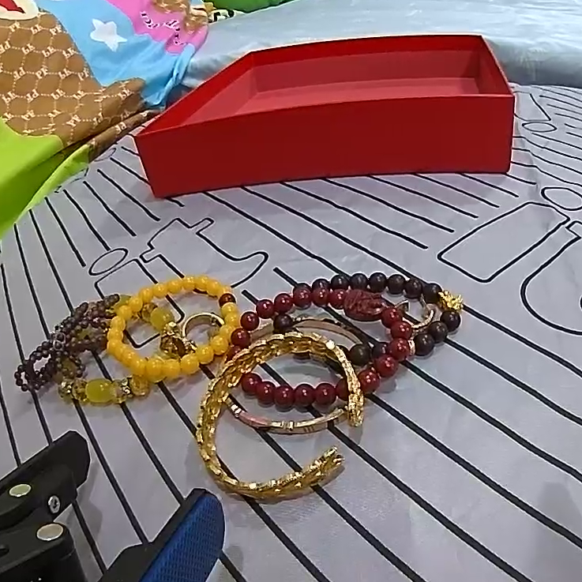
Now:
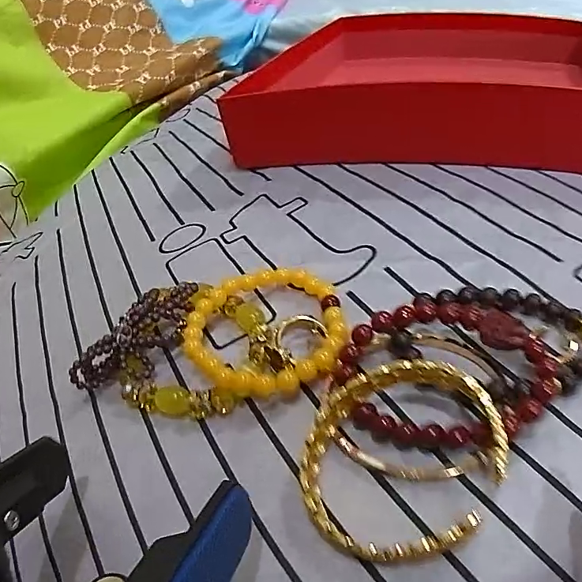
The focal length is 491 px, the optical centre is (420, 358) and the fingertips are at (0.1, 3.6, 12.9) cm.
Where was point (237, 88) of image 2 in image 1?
[153, 125]
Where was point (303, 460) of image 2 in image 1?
[199, 422]
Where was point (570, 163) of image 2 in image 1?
[445, 164]
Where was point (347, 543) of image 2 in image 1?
[233, 484]
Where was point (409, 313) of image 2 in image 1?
[287, 300]
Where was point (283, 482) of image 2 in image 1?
[187, 446]
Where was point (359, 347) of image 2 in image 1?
[247, 331]
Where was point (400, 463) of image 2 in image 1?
[281, 421]
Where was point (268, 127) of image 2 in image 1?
[180, 158]
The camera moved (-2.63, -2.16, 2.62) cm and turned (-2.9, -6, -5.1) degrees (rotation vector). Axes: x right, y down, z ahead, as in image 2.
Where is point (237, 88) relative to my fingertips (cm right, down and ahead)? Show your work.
Same point in image 1: (153, 125)
Lens distortion: too large to triangulate
Depth by eye ≈ 25.2 cm
Right of the camera ≈ -11.2 cm
Down from the camera ≈ -16.5 cm
Offset = (right, down, depth) - fingertips = (-11.2, -16.5, 25.2) - (0.1, 3.6, 12.9) = (-11.3, -20.1, 12.3) cm
Between the fingers? no
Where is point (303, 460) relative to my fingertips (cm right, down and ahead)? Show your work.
Same point in image 1: (199, 422)
Lens distortion: large, but it mostly cancels out here
Corrected for the turn = (199, 422) rotated by (2.9, 6, 5.1) degrees = (256, 378)
Shift in y = 378 - 460 = -82 px
Pixels from centre = 378 - 358 = 20 px
Depth = (focal length × move down - pixels from centre × move ahead) / shift = (491 × (-2.16) - 20 × 2.62) / (-82) = (-1060.56 - 52.4) / (-82) = -1112.96 / (-82) = 13.6 cm
Right of the camera = (x - centre x) × depth / focal length = (303 - 420) × 13.6 / 491 = -3.2 cm
Down from the camera = (y - centre y) × depth / focal length = (460 - 358) × 13.6 / 491 = 2.8 cm
Offset = (right, down, depth) - fingertips = (-3.2, 2.8, 13.6) - (0.1, 3.6, 12.9) = (-3.3, -0.8, 0.7) cm
Between the fingers? maybe
